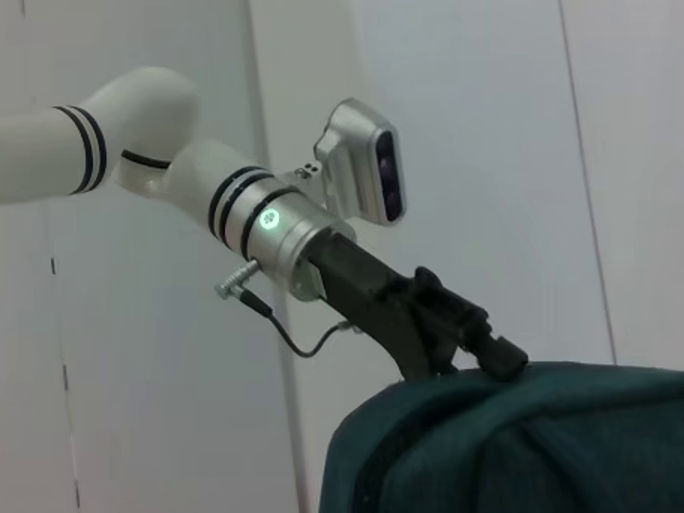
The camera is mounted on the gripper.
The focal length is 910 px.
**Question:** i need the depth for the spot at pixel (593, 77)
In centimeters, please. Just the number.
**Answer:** 73.1

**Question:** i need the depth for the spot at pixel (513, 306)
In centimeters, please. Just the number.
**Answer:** 85.5

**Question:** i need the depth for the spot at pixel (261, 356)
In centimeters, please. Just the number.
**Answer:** 141.7

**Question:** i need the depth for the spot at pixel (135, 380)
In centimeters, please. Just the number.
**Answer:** 136.8

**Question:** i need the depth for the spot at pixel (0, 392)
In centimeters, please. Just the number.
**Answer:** 131.9

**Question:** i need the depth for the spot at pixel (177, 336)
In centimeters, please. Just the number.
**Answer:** 139.0

